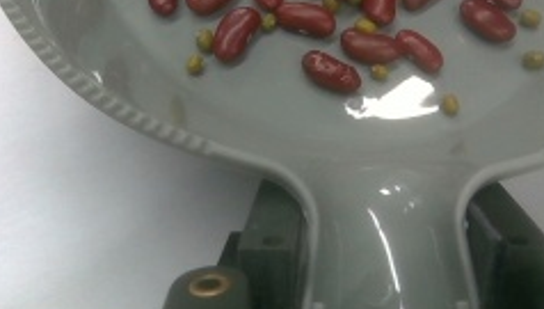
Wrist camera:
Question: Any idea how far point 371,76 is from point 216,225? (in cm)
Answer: 5.5 centimeters.

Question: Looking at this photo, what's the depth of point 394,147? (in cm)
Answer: 10.4 centimeters.

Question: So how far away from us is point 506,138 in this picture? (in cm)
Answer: 9.8 centimeters.

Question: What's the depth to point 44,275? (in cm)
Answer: 12.5 centimeters.

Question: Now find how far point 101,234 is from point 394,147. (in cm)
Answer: 7.7 centimeters.

